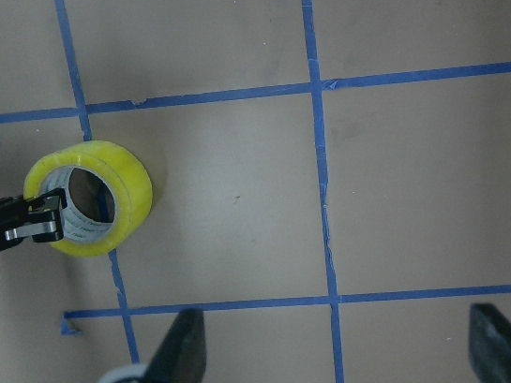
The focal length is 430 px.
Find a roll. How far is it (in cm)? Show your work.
Pixel: (88, 237)
Edges: (66, 148), (118, 243)
Size in pixels = sqrt((118 - 66)**2 + (243 - 148)**2) = 108 px
True size ~ 10.5 cm
Depth = focal length * true size / size in pixels = 430 * 10.5 / 108 = 41.8 cm
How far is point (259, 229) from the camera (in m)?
0.477
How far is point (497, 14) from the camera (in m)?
0.410
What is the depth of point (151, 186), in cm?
46.7
